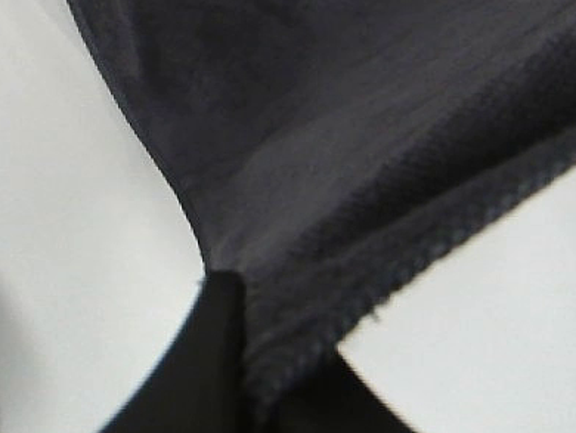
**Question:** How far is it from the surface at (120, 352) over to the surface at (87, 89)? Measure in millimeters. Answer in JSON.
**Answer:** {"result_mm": 155}

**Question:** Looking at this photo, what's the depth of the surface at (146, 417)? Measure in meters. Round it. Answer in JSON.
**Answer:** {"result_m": 0.08}

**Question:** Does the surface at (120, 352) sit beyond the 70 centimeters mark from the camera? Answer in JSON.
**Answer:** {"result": false}

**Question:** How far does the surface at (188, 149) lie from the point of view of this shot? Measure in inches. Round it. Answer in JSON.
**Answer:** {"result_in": 17}

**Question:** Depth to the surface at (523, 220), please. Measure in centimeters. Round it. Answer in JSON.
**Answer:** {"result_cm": 44}

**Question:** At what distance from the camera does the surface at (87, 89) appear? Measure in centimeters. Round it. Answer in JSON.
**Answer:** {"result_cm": 43}

